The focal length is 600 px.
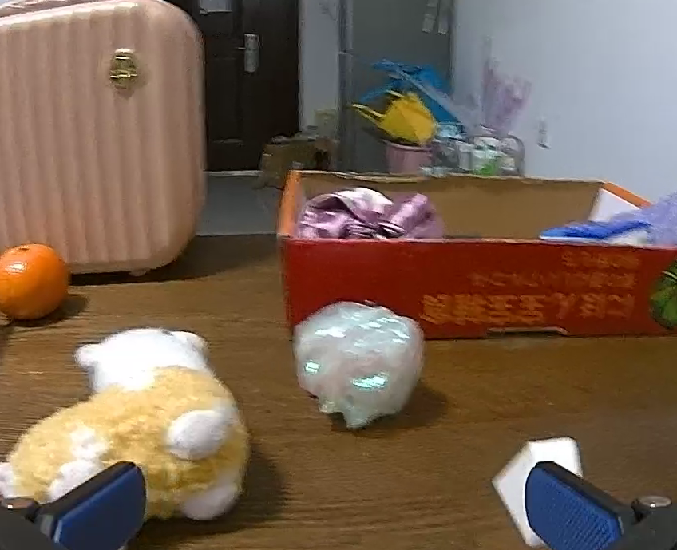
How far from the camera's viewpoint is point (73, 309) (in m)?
0.433

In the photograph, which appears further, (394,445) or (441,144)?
(441,144)

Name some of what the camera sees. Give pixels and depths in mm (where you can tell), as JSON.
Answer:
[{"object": "yellow-and-white plush toy", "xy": [137, 425], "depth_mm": 208}, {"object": "small white block", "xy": [516, 482]}, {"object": "pink suitcase", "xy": [37, 138], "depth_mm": 430}]

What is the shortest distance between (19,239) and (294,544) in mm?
373

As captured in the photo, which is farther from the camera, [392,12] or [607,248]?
[392,12]

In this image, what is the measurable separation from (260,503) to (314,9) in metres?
4.665

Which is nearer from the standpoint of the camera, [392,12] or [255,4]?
[392,12]

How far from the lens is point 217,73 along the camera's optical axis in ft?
14.675

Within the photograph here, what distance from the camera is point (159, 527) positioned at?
0.225 metres

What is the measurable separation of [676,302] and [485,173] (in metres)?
1.601

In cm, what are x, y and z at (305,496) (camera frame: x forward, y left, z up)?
(24.7, 1.4, -9.6)

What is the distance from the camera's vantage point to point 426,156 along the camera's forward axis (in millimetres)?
2446

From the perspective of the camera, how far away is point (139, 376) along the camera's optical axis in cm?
23.2

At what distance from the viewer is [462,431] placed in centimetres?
29.4

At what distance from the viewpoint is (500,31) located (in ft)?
7.104

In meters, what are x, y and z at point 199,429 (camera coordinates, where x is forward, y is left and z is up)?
(0.209, 0.051, -0.056)

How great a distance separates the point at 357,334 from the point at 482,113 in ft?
7.829

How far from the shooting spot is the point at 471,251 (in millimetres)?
365
